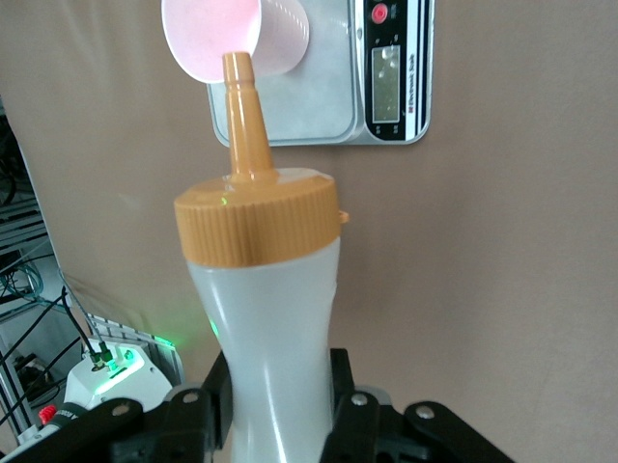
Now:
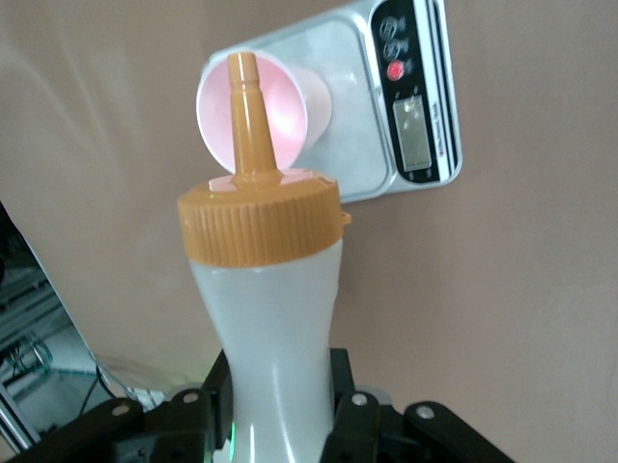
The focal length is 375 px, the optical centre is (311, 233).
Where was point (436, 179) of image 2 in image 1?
[402, 137]
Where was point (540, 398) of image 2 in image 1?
[470, 394]
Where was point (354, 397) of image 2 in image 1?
on the gripper
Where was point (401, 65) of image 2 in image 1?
[385, 8]
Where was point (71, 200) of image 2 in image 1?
[65, 109]
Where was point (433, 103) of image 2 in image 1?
[410, 55]
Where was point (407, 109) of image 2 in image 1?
[385, 58]
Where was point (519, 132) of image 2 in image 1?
[493, 103]
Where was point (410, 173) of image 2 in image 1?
[378, 126]
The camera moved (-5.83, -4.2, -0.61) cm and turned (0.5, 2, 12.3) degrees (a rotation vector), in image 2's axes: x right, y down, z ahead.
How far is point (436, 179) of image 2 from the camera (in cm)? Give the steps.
Match in image 1: (402, 137)
Lens distortion: small
With the camera's turn undone = (402, 137) rotated by (-0.5, -2, -12.3) degrees = (366, 125)
Parallax in x = 366 - 436 = -70 px
Pixels from centre = 366 - 311 = 55 px
Depth = (focal length * move right - pixels from centre * move ahead) / parallax = (375 * (-5.83) - 55 * (-0.61)) / (-70) = (-2186.25 - (-33.55)) / (-70) = -2152.7 / (-70) = 30.8 cm
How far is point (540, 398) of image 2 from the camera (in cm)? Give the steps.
Match in image 1: (470, 394)
Lens distortion: small
With the camera's turn undone = (470, 394) rotated by (-0.5, -2, -12.3) degrees = (486, 360)
Parallax in x = 486 - 540 = -54 px
Pixels from centre = 486 - 311 = 175 px
Depth = (focal length * move right - pixels from centre * move ahead) / parallax = (375 * (-5.83) - 175 * (-0.61)) / (-54) = (-2186.25 - (-106.75)) / (-54) = -2079.5 / (-54) = 38.5 cm
